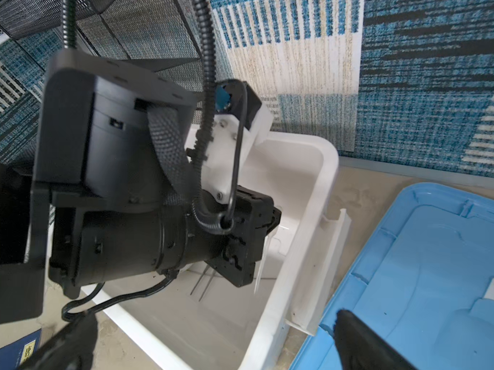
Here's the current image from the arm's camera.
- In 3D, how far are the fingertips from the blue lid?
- 14.0 inches
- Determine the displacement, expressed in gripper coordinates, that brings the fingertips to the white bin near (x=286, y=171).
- 3.4 inches to the right; 1.0 inches down; 8.0 inches forward
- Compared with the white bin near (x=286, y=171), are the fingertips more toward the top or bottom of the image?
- Bottom
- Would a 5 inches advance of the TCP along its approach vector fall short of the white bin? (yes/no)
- Yes
